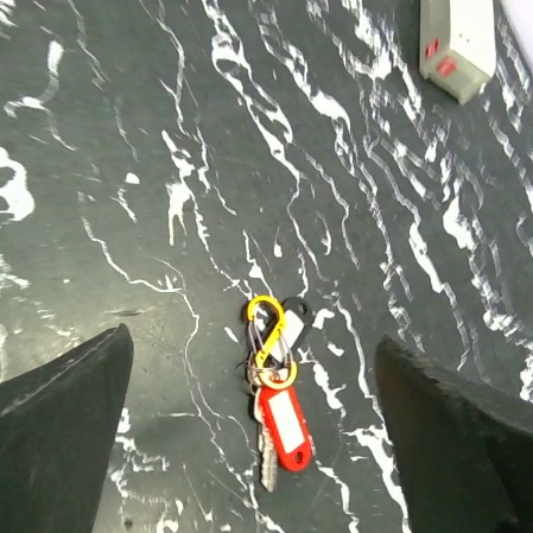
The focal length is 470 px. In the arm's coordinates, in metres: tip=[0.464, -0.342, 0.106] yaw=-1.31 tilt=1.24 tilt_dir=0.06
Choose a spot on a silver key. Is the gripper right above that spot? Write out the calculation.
Silver key: at (267, 457)
Spot straight below the gripper: (158, 372)
Error right in the image ≈ 0.060 m
Error up in the image ≈ -0.040 m
Image right, in the arm's axes = (cos(yaw), sin(yaw)) = (cos(-1.31), sin(-1.31)) = (0.258, -0.966)
Image up, in the arm's axes = (-sin(yaw), cos(yaw)) = (0.966, 0.258)
Move = error right × image right + error up × image up = 0.060 × (0.258, -0.966) + (-0.040) × (0.966, 0.258) = (-0.023, -0.068) m
New position = tip + move = (0.464, -0.342) + (-0.023, -0.068) = (0.441, -0.410) m
Distance to move = √((-0.023)² + (-0.068)²) = 0.072 m
Lined up (within 0.02 m)? 0.072 ≥ 0.02, so no
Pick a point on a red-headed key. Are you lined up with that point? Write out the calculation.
Red-headed key: at (286, 427)
Spot straight below the gripper: (158, 372)
Error right in the image ≈ 0.069 m
Error up in the image ≈ -0.025 m
Image right, in the arm's axes = (cos(yaw), sin(yaw)) = (cos(-1.31), sin(-1.31)) = (0.258, -0.966)
Image up, in the arm's axes = (-sin(yaw), cos(yaw)) = (0.966, 0.258)
Move = error right × image right + error up × image up = 0.069 × (0.258, -0.966) + (-0.025) × (0.966, 0.258) = (-0.006, -0.073) m
New position = tip + move = (0.464, -0.342) + (-0.006, -0.073) = (0.458, -0.415) m
Distance to move = √((-0.006)² + (-0.073)²) = 0.073 m
Lined up (within 0.02 m)? 0.073 ≥ 0.02, so no
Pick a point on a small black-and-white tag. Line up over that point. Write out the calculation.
Small black-and-white tag: at (296, 328)
Spot straight below the gripper: (158, 372)
Error right in the image ≈ 0.078 m
Error up in the image ≈ 0.030 m
Image right, in the arm's axes = (cos(yaw), sin(yaw)) = (cos(-1.31), sin(-1.31)) = (0.258, -0.966)
Image up, in the arm's axes = (-sin(yaw), cos(yaw)) = (0.966, 0.258)
Move = error right × image right + error up × image up = 0.078 × (0.258, -0.966) + 0.030 × (0.966, 0.258) = (0.049, -0.068) m
New position = tip + move = (0.464, -0.342) + (0.049, -0.068) = (0.513, -0.410) m
Distance to move = √(0.049² + (-0.068)²) = 0.084 m
Lined up already (within 0.02 m)? 0.084 ≥ 0.02, so no
